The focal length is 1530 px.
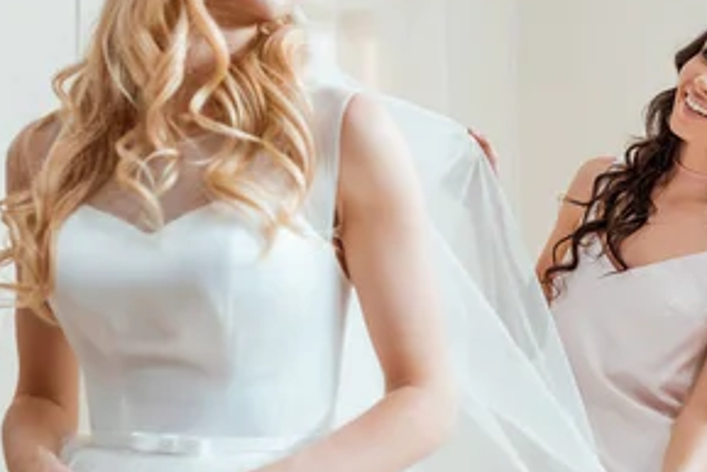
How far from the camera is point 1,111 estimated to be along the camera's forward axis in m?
3.67

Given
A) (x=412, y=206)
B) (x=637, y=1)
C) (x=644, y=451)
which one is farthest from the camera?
(x=637, y=1)

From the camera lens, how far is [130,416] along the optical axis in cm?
141

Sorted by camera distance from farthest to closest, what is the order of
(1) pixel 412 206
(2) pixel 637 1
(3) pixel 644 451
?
(2) pixel 637 1
(3) pixel 644 451
(1) pixel 412 206

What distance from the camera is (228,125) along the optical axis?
4.66 ft

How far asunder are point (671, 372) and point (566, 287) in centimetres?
22

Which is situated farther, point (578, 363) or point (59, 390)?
point (578, 363)

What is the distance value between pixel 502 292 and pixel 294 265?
34 centimetres

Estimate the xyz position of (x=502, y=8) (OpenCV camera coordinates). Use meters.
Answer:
(0.47, -0.71, 4.78)

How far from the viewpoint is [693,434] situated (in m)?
2.08

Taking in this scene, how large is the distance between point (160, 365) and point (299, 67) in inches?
12.4

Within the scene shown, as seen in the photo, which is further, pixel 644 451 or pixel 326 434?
pixel 644 451

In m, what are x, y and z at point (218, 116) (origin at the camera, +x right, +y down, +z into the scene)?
(-0.13, -0.11, 1.45)

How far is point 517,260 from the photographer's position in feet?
5.38

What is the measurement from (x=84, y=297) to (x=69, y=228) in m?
0.07

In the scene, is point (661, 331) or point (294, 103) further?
point (661, 331)

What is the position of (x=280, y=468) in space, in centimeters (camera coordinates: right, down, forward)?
(-6, 19, 128)

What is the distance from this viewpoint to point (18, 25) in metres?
3.71

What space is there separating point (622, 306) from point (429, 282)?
89 centimetres

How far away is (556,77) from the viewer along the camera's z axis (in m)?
4.65

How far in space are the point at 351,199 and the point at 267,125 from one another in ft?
0.35

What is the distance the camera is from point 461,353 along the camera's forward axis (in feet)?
5.14

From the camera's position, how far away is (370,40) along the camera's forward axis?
4368 millimetres
